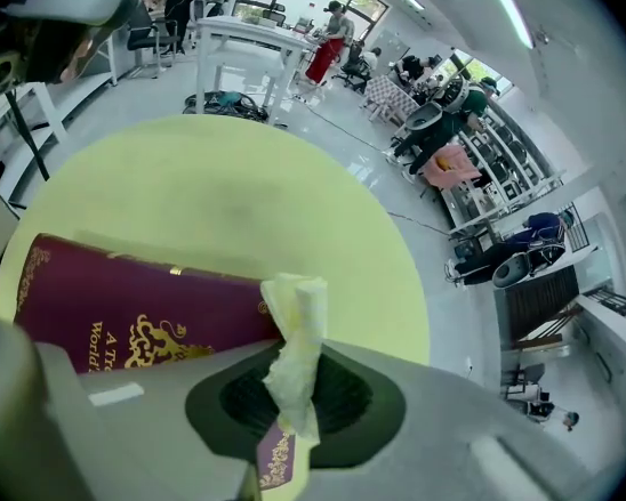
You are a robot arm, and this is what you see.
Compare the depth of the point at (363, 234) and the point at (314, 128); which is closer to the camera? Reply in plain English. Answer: Of the point at (363, 234) and the point at (314, 128), the shallower in depth is the point at (363, 234).
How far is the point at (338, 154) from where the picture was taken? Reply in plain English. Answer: From the viewpoint of this photo, the point at (338, 154) is 164.3 centimetres away.
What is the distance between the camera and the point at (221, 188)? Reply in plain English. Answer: The picture puts the point at (221, 188) at a depth of 17.2 centimetres.
